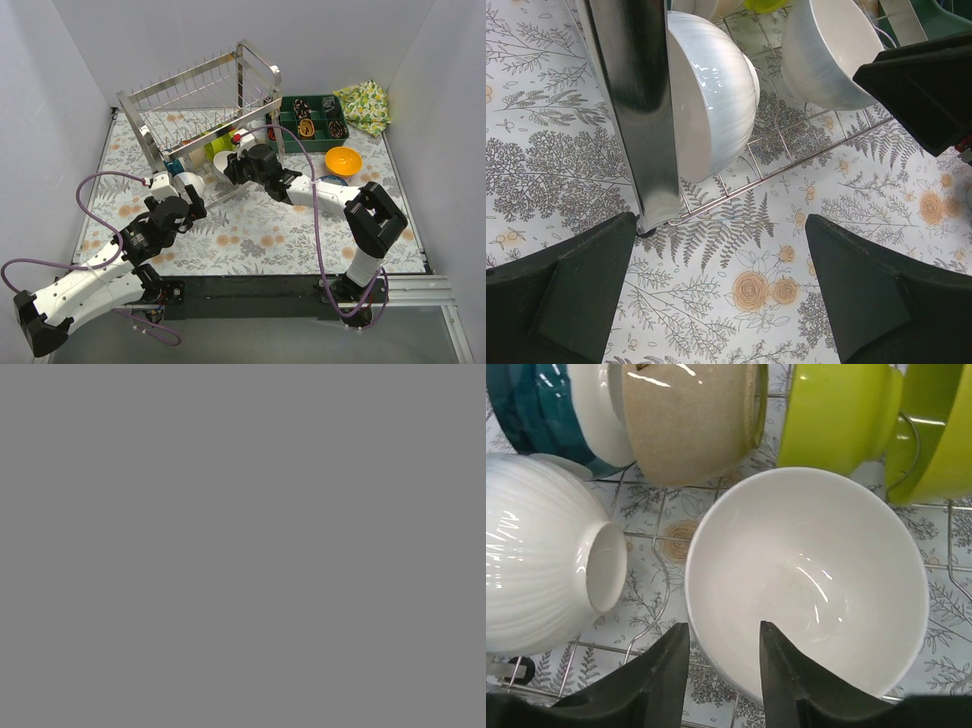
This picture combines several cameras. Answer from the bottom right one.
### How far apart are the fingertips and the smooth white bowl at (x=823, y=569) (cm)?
8.7 cm.

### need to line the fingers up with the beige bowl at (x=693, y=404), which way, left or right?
Left.

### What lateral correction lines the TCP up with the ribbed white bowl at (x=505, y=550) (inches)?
3.9 in left.

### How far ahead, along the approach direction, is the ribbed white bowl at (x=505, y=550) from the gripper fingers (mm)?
41 mm.

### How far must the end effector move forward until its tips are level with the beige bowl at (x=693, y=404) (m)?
0.119 m.

